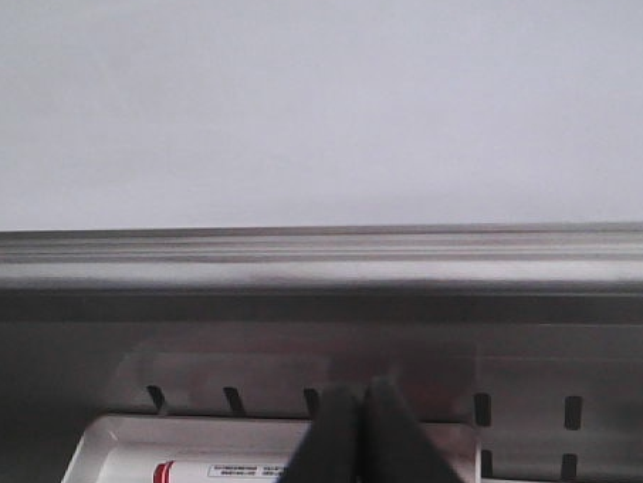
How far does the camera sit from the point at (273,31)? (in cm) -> approximately 22.3 centimeters
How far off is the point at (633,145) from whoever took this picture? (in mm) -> approximately 194 millimeters
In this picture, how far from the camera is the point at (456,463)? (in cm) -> approximately 30.9 centimeters
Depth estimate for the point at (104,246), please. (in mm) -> approximately 234 millimeters
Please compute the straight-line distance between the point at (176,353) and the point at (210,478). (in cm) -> approximately 6.1 centimeters
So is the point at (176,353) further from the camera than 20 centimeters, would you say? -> yep
